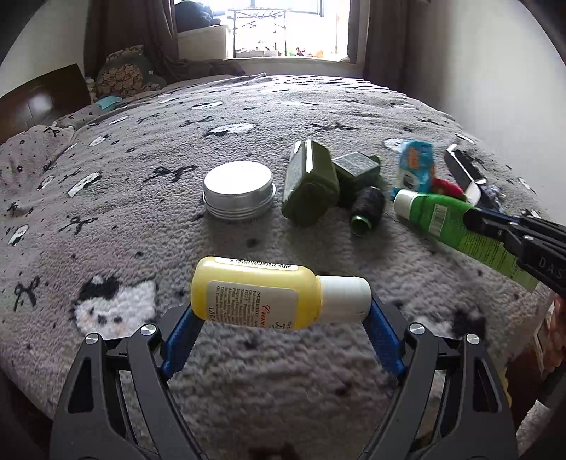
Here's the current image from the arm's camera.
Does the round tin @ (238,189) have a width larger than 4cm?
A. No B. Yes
B
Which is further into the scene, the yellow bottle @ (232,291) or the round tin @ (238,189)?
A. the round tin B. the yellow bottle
A
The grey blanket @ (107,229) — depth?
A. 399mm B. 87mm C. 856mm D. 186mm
D
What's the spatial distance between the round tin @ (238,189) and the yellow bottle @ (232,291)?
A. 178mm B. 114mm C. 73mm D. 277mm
B
